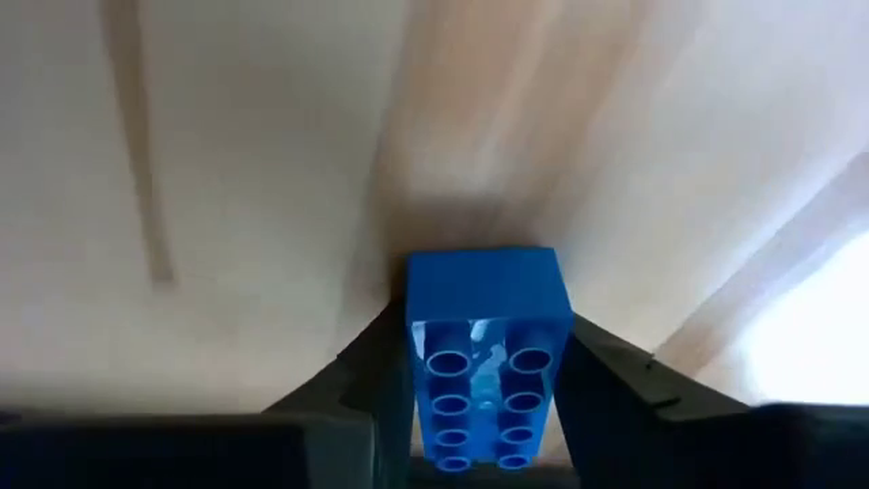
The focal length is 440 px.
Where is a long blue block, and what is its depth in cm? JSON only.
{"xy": [484, 356], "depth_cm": 9.2}
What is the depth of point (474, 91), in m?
0.074
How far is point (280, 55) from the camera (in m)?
0.069
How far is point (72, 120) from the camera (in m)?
0.075
